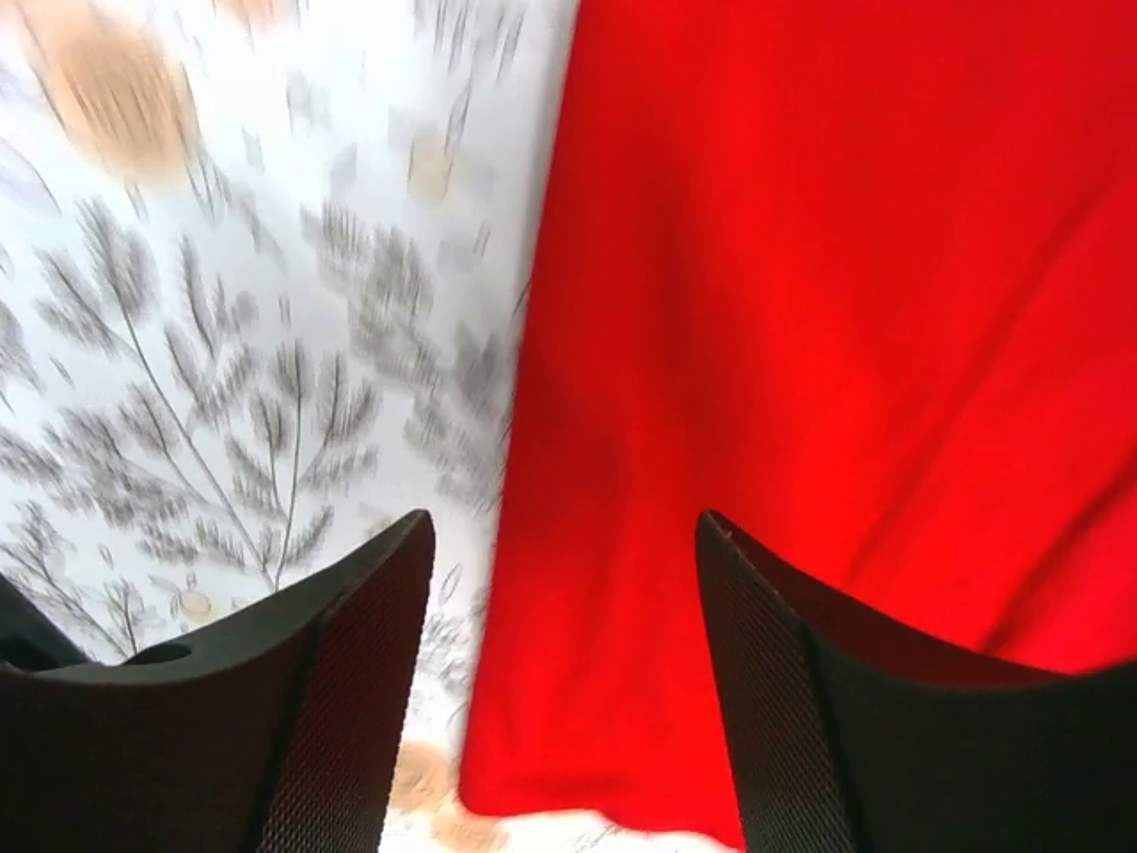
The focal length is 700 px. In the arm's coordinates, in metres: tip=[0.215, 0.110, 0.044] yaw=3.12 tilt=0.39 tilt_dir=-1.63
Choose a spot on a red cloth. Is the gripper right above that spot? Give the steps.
Red cloth: pixel (835, 302)
Spot straight below the gripper: (562, 446)
Gap right in the image ≈ 0.062 m
Gap up in the image ≈ 0.039 m
Image right, in the arm's axes = (cos(yaw), sin(yaw)) = (cos(3.12), sin(3.12)) = (-1.000, 0.022)
Image up, in the arm's axes = (-sin(yaw), cos(yaw)) = (-0.022, -1.000)
Move = gap right · image right + gap up · image up = 0.062 · (-1.000, 0.022) + 0.039 · (-0.022, -1.000) = (-0.063, -0.038) m
New position = tip + move = (0.215, 0.110) + (-0.063, -0.038) = (0.152, 0.072) m
Length of the move = √((-0.063)² + (-0.038)²) = 0.074 m
Lined up (within 0.02 m)? 0.074 ≥ 0.02, so no
